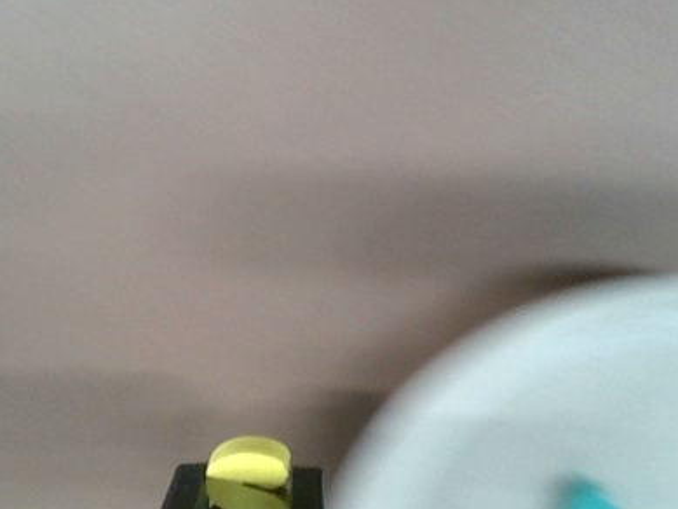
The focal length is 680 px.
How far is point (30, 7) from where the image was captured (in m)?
0.18

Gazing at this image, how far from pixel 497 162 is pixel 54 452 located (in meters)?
0.17

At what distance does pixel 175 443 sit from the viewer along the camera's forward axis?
0.22m

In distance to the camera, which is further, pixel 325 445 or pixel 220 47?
pixel 325 445

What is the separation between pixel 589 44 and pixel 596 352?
91mm

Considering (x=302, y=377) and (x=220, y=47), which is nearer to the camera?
(x=220, y=47)

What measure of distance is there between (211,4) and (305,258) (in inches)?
3.03

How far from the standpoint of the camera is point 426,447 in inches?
8.29

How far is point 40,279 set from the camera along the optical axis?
0.656ft

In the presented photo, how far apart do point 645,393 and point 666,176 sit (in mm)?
68

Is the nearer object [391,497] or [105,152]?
[105,152]

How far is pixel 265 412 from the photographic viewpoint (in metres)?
0.21

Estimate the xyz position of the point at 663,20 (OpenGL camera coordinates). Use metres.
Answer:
(0.090, 0.065, -0.194)

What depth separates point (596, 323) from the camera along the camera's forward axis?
0.20m

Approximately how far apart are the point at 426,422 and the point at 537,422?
0.129ft

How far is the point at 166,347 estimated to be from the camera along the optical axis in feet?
0.68

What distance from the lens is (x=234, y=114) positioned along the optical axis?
19.2cm

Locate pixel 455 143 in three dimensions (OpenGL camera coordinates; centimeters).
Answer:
(3.3, 3.2, -19.8)

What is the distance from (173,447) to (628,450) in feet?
0.48

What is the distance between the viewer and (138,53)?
0.19 meters

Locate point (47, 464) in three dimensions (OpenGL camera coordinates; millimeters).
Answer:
(-96, -69, -215)
